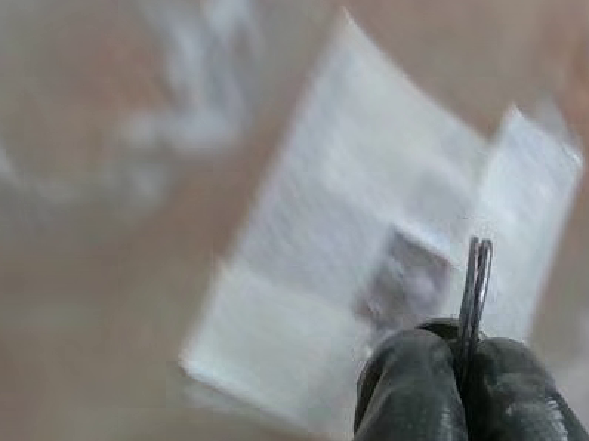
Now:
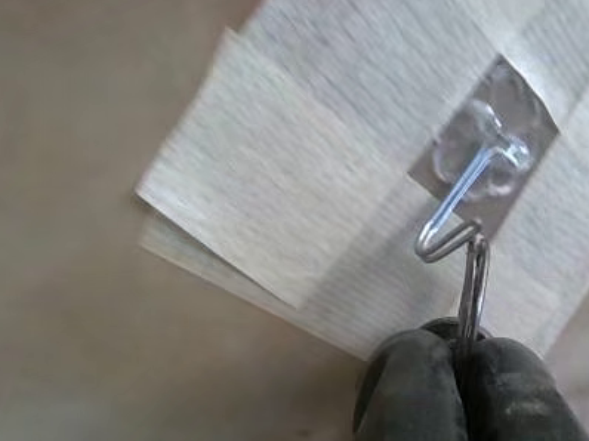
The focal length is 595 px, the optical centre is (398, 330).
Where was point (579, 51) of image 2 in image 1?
[451, 210]
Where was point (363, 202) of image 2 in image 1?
[329, 336]
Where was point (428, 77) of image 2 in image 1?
[353, 252]
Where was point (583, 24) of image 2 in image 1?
[449, 194]
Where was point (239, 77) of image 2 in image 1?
[237, 282]
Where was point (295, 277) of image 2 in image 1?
[295, 394]
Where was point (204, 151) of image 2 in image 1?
[224, 328]
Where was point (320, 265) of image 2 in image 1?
[310, 383]
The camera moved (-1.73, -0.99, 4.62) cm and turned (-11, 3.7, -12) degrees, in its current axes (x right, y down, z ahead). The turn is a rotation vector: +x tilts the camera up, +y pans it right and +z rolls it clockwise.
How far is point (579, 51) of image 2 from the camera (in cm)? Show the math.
Same point in image 1: (451, 210)
Lens distortion: small
Corrected for the turn = (451, 210) rotated by (11, -3.7, 12) degrees = (452, 97)
Parallax in x = 452 − 579 = -127 px
Pixels from centre = 452 − 398 = 54 px
Depth = (focal length × move right − pixels from centre × move ahead) ÷ parallax = (595 × (-1.73) − 54 × 4.62) ÷ (-127) = (-1029.35 − 249.48) ÷ (-127) = -1278.83 ÷ (-127) = 10.1 cm
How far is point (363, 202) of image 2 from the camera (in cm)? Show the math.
Same point in image 1: (329, 336)
Lens distortion: small
Corrected for the turn = (329, 336) rotated by (11, -3.7, 12) degrees = (301, 202)
Parallax in x = 301 − 363 = -62 px
Pixels from centre = 301 − 398 = -97 px
Depth = (focal length × move right − pixels from centre × move ahead) ÷ parallax = (595 × (-1.73) − (-97) × 4.62) ÷ (-62) = (-1029.35 − (-448.14)) ÷ (-62) = -581.21 ÷ (-62) = 9.4 cm
